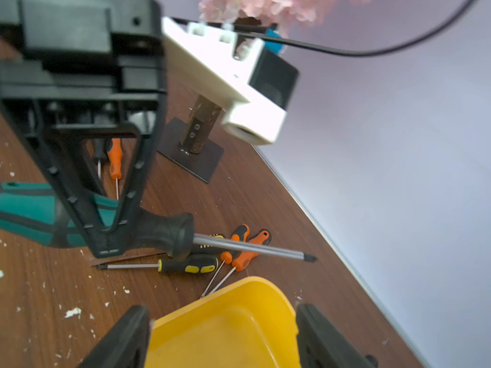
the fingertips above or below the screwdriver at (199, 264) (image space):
below
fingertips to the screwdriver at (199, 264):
25.8cm
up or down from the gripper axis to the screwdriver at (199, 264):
down
